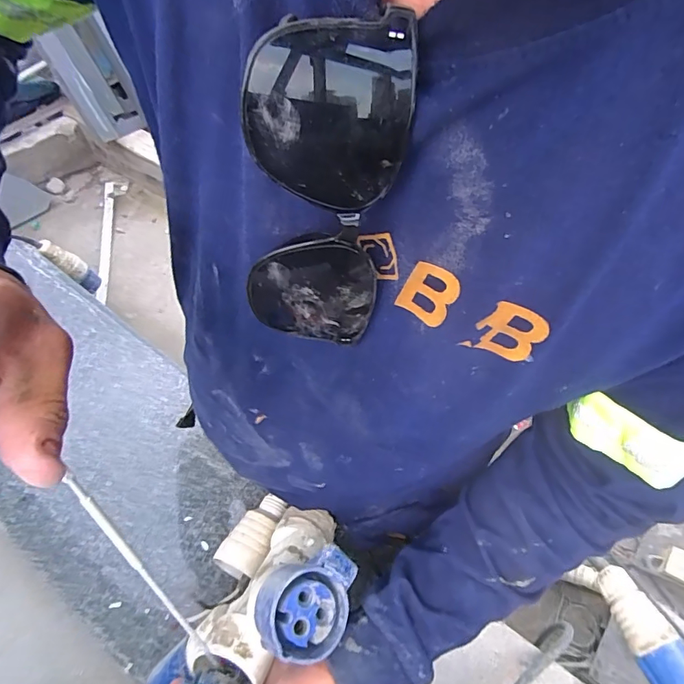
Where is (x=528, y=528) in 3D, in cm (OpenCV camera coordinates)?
(12.2, 12.1, 29.1)

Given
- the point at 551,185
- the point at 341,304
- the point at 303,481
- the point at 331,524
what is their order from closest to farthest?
the point at 551,185, the point at 341,304, the point at 303,481, the point at 331,524

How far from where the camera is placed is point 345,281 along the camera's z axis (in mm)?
193

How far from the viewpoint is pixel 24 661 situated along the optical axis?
1.434 ft

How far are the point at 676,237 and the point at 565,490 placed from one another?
198 mm

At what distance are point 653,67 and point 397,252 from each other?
105 millimetres

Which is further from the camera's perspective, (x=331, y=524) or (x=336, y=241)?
(x=331, y=524)

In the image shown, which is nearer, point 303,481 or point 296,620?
point 296,620

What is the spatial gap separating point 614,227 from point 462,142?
6.0 centimetres

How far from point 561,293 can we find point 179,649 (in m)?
0.373

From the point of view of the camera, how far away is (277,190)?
7.90 inches

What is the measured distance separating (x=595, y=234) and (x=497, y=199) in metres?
0.036

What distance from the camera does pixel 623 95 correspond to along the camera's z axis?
12.6cm

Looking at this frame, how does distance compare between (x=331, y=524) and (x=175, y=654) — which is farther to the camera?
(x=331, y=524)

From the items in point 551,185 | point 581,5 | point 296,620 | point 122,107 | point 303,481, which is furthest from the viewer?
point 122,107

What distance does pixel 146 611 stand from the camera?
428 millimetres

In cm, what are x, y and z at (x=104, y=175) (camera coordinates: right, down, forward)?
(-99.7, -70.6, 193.8)

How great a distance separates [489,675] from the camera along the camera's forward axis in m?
0.425

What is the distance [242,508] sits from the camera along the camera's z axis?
1.569ft

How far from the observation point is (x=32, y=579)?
1.513 ft

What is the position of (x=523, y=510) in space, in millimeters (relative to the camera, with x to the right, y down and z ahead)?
(121, 112, 297)

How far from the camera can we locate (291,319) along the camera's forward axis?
0.212 meters

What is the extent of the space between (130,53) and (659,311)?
0.983 feet
